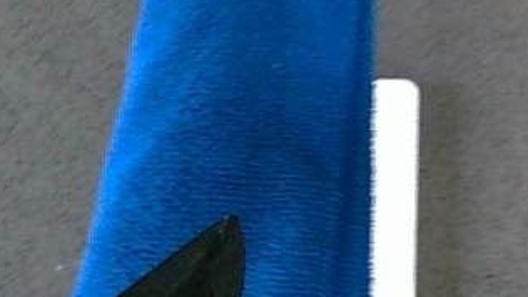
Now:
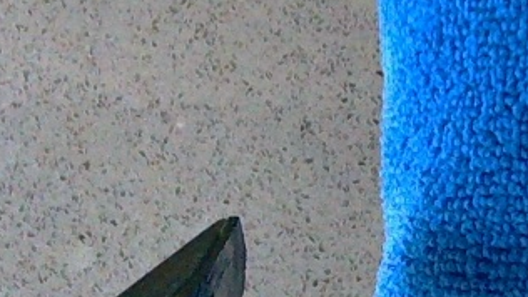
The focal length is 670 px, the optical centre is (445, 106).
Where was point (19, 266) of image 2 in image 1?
out of view
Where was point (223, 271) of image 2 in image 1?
on the gripper
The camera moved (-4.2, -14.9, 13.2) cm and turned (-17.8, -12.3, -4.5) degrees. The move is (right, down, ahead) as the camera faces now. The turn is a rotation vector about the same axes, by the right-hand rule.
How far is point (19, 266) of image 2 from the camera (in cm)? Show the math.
Match in image 1: out of view, so can't triangulate
Estimated depth ≈ 29.7 cm
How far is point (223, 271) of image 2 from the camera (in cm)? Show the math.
Match in image 1: it moves with the camera, so can't triangulate
Estimated depth ≈ 9.2 cm
